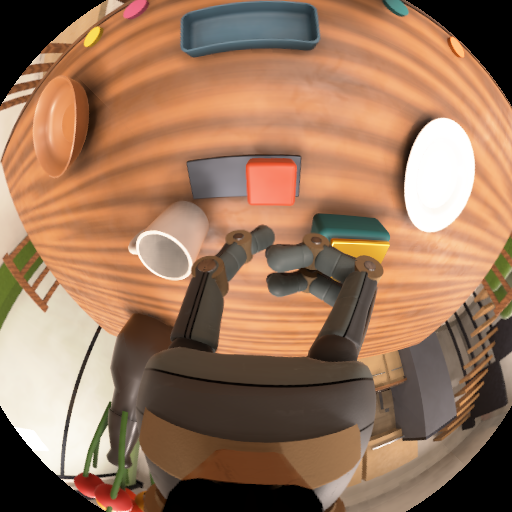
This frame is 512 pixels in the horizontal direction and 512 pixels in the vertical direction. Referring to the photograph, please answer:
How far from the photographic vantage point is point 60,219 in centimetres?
23.4

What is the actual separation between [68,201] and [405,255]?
666 mm

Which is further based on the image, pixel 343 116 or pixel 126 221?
pixel 126 221

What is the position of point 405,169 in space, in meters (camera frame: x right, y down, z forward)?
(0.196, -0.113, 0.156)

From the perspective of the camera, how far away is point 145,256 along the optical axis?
18.7 centimetres

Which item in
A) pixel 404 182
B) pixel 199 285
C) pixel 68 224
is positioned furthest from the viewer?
pixel 68 224

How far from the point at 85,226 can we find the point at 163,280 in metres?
0.215

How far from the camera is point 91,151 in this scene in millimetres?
154

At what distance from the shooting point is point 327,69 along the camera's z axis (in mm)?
100

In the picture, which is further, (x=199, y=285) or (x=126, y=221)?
(x=126, y=221)

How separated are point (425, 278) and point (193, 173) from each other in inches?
19.82

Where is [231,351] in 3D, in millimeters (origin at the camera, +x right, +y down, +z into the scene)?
(-87, 341, 572)

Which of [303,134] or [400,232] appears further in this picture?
[400,232]

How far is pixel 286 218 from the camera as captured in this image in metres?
0.225

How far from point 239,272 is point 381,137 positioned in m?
0.287

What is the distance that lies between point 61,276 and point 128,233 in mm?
594

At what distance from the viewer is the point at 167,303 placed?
388 millimetres

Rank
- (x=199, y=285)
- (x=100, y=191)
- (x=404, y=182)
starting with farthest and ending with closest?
(x=100, y=191), (x=404, y=182), (x=199, y=285)

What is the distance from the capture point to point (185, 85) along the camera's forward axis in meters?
0.119

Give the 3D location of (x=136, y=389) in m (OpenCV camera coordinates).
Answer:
(-0.302, 0.337, 0.289)

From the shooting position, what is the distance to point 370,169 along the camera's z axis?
0.168 m

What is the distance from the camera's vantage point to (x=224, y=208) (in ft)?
0.726

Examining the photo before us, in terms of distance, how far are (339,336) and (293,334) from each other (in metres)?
0.448
